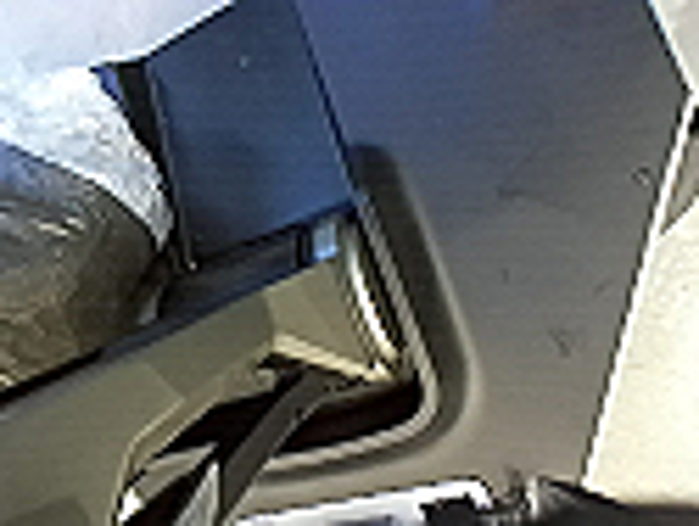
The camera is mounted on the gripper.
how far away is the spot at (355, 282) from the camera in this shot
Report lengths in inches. About 12.6 in.
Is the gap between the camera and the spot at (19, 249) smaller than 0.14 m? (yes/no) No
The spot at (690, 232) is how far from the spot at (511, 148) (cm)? ~37.4 cm
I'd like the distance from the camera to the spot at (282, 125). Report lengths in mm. 452 mm from the camera.
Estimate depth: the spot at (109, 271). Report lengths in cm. It's roughly 34.1 cm from the lens.
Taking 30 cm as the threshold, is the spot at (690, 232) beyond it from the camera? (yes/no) Yes
